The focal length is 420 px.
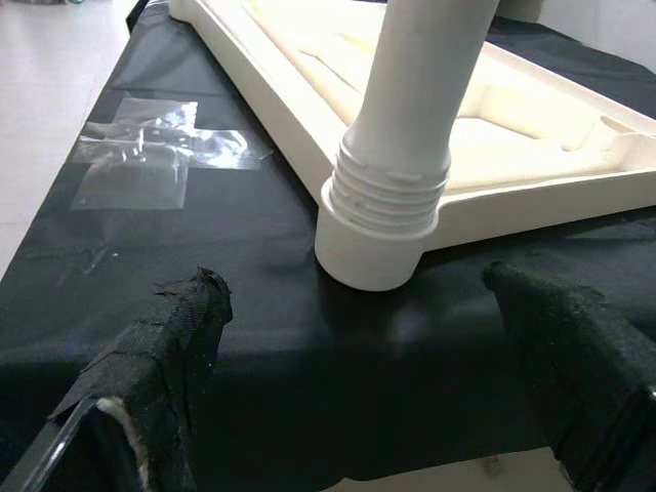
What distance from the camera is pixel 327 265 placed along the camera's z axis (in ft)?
0.663

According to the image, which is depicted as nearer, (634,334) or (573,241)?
(634,334)

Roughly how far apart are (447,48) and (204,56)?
35.8 centimetres

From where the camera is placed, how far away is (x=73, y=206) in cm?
21.9

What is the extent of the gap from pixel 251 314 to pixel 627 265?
232 millimetres

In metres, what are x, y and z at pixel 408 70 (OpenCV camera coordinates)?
(0.028, -0.061, 0.143)

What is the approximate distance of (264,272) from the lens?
7.97 inches

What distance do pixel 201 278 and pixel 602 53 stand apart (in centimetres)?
94.6

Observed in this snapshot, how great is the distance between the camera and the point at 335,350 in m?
0.178

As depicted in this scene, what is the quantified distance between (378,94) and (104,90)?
0.282 m

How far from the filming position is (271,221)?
234 millimetres

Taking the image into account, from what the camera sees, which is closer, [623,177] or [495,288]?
[495,288]

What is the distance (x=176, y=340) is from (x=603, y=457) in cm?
7.2

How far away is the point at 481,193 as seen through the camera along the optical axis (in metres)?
0.219

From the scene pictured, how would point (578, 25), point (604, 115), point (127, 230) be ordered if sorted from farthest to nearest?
point (578, 25), point (604, 115), point (127, 230)

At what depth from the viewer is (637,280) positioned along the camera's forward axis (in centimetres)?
24.4

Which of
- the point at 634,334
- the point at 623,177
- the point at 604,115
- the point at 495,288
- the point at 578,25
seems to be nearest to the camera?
the point at 634,334

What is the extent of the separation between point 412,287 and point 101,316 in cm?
14.1

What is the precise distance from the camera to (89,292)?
0.178 meters

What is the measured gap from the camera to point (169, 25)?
1.621 ft

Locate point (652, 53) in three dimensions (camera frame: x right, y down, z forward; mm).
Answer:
(608, -360, 766)

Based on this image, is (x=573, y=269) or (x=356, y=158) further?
(x=573, y=269)

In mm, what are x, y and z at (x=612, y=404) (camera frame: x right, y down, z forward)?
(44, 24, 63)
